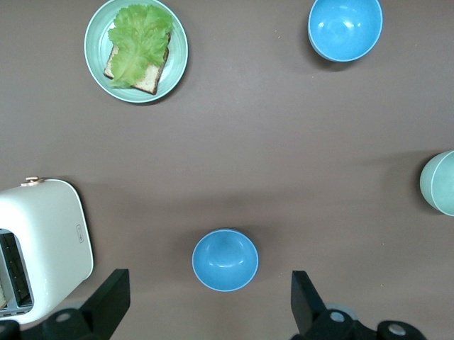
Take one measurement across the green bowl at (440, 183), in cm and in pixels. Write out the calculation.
Real size ~ 10.7 cm
Edges: (436, 155), (436, 209)
Size in pixels = 209 - 155 = 54 px
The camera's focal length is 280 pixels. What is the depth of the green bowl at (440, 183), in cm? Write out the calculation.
Depth = focal length * real size / size in pixels = 280 * 10.7 / 54 = 55.5 cm
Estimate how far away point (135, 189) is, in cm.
58.9
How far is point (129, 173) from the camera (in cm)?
58.4
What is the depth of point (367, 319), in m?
0.631
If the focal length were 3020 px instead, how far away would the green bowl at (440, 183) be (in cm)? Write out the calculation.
Depth = focal length * real size / size in pixels = 3020 * 10.7 / 54 = 598.4 cm
